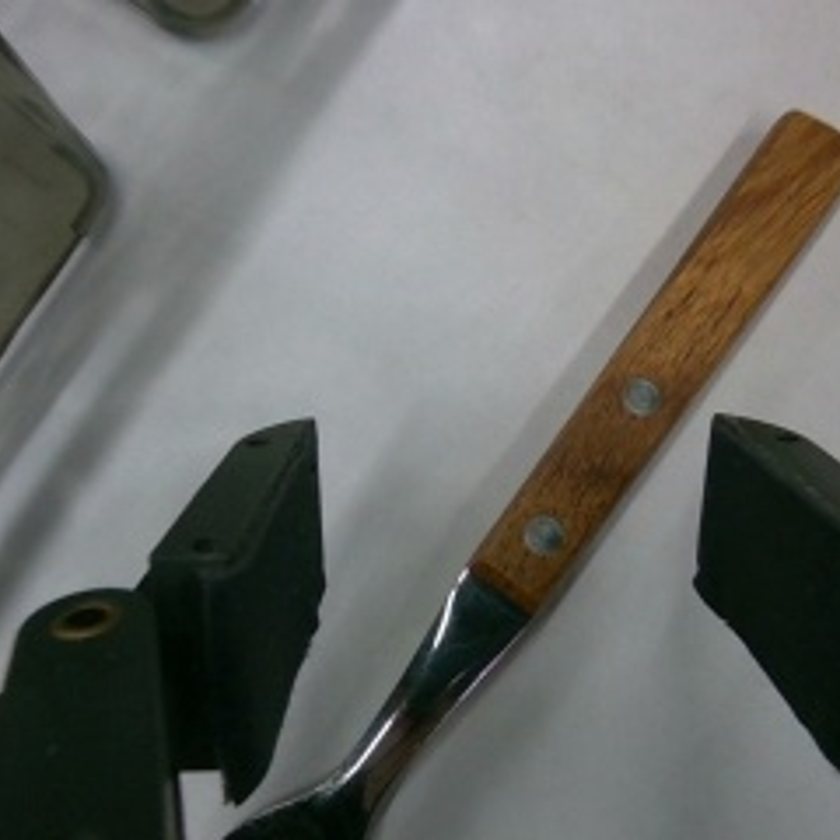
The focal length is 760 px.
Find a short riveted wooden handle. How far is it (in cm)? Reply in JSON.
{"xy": [782, 194], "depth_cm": 12.7}
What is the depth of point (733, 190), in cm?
12.7
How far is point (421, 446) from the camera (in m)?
0.129
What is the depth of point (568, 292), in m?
0.134
